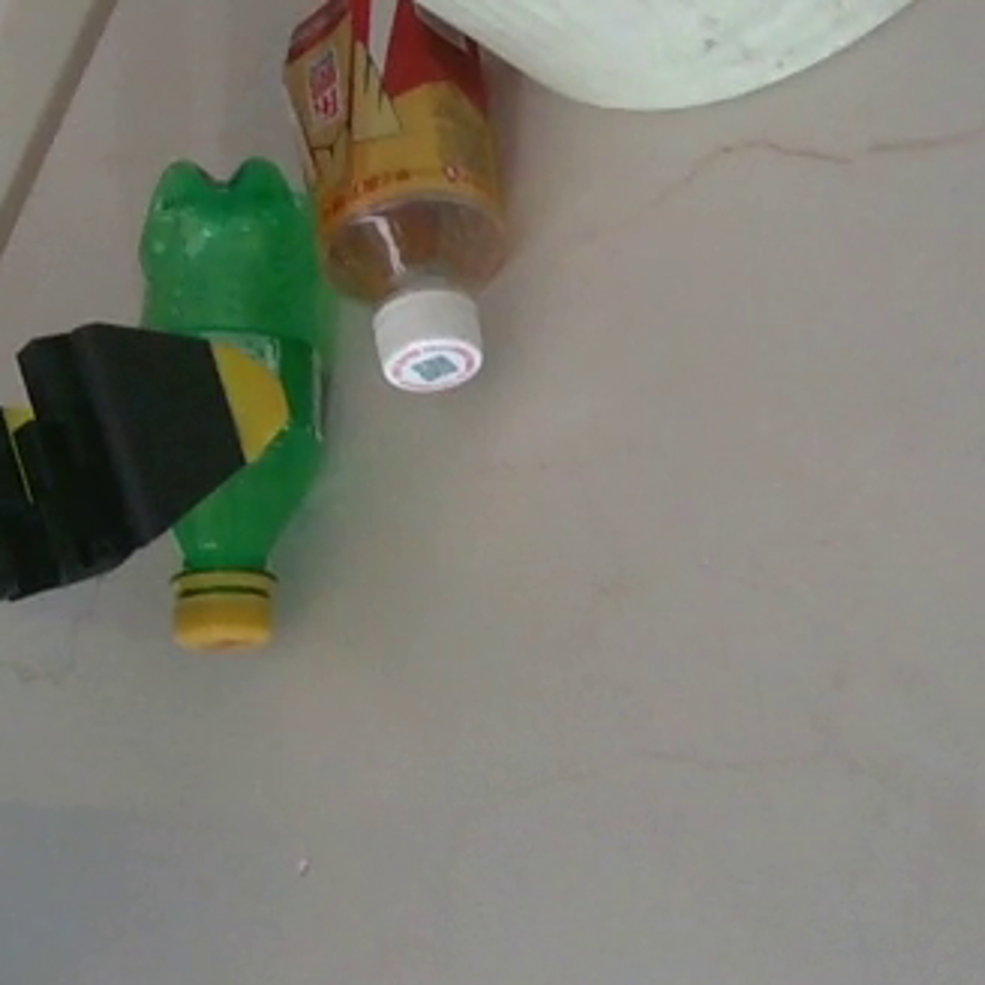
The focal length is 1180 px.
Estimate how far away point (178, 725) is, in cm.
40.7
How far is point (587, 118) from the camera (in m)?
0.375
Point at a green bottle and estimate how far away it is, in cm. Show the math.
Location: (229, 250)
Edge pixels: (237, 172), (237, 647)
Size in pixels = 647 - 172 = 475 px
Real size ~ 15.7 cm
Depth = focal length * real size / size in pixels = 1180 * 15.7 / 475 = 39.0 cm
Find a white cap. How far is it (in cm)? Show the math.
Location: (427, 343)
Edge pixels: (421, 289), (437, 390)
Size in pixels = sqrt((437 - 421)**2 + (390 - 289)**2) = 102 px
Real size ~ 3.1 cm
Depth = focal length * real size / size in pixels = 1180 * 3.1 / 102 = 35.9 cm
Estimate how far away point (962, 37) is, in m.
0.302
